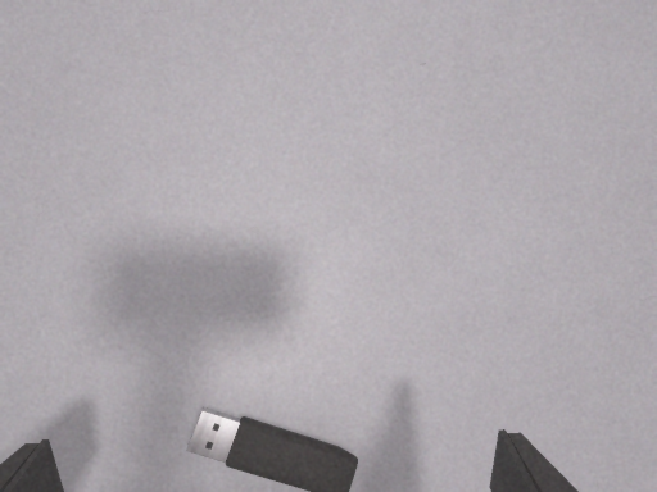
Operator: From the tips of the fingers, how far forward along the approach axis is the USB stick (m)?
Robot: Around 0.028 meters.
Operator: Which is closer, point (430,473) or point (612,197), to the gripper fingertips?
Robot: Point (430,473).
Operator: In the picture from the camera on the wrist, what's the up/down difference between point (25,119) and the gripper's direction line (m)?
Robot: Up 0.066 meters.
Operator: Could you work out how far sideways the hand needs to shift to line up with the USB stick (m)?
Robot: Left 0.005 meters.
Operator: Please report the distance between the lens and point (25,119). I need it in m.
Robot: Around 0.135 meters.
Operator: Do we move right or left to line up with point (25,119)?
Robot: Left.
